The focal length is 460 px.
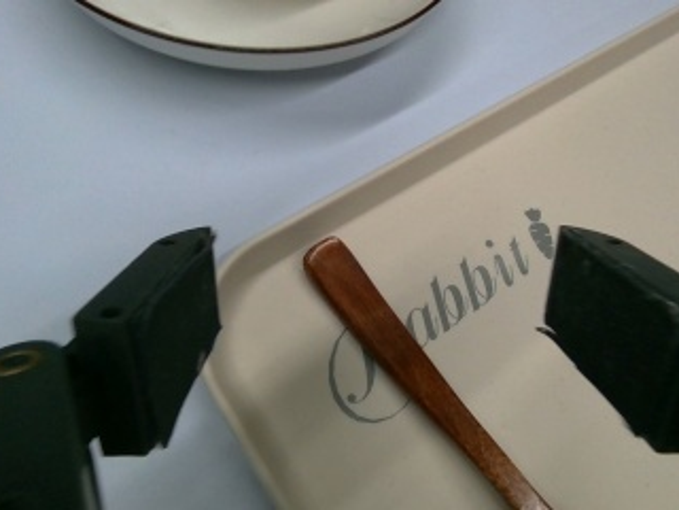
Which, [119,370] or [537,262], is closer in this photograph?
[119,370]

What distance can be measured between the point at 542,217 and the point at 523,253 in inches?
0.72

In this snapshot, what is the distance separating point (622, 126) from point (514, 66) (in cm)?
5.3

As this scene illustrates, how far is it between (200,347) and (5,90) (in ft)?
0.47

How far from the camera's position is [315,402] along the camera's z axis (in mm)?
139

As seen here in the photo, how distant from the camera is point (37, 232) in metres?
0.15

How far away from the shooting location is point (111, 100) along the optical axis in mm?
172

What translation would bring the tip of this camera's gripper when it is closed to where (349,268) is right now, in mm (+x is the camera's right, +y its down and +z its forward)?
(-9, -3, 41)

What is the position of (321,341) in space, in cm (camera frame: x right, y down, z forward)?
(-0.6, 2.7, 14.6)

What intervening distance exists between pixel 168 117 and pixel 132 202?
0.120 ft

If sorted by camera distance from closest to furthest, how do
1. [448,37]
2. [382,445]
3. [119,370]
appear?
[119,370], [382,445], [448,37]

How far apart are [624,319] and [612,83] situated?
0.17 meters

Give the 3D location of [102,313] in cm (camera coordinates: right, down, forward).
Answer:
(-3.5, 0.9, 6.9)

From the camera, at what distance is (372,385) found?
0.469 ft

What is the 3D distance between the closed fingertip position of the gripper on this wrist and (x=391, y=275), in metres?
0.04

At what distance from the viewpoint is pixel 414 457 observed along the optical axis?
5.39 inches

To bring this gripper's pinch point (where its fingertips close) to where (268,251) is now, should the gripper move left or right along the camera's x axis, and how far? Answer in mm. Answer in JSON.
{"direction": "left", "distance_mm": 35}

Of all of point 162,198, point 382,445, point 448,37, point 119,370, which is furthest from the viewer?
point 448,37

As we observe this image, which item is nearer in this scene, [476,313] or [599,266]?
[599,266]

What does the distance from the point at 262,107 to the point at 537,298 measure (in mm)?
125

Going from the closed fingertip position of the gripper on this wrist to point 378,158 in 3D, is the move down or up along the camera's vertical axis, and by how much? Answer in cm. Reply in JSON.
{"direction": "up", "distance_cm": 4.5}

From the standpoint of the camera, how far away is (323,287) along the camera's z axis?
15.1 cm

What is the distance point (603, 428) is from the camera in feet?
0.48

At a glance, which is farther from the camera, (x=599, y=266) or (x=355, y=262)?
(x=355, y=262)

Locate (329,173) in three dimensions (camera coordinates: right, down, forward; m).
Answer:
(-0.003, -0.030, 0.172)

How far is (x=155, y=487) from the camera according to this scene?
0.424ft

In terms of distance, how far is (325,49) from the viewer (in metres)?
0.15
